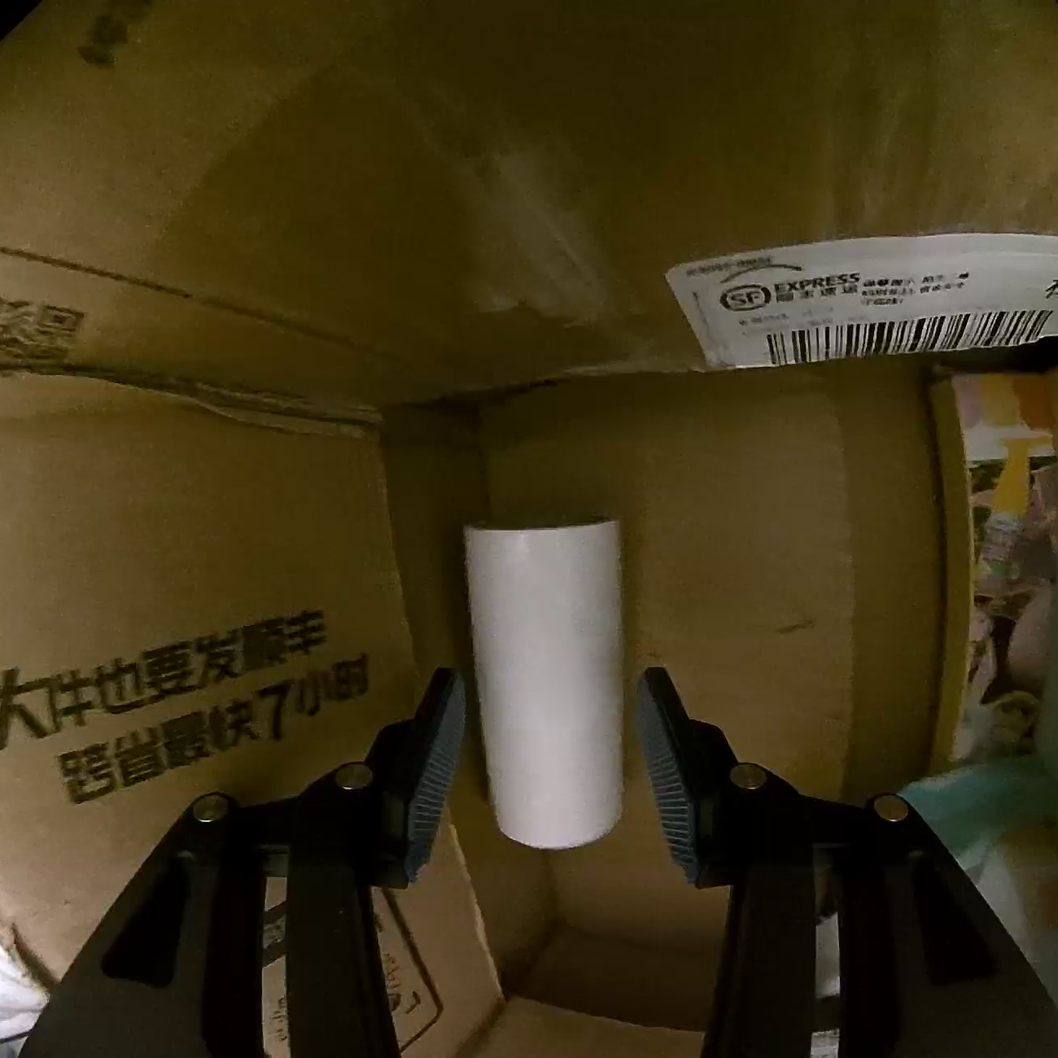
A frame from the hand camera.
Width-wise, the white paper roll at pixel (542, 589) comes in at 4 centimetres.
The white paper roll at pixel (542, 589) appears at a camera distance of 13 centimetres.
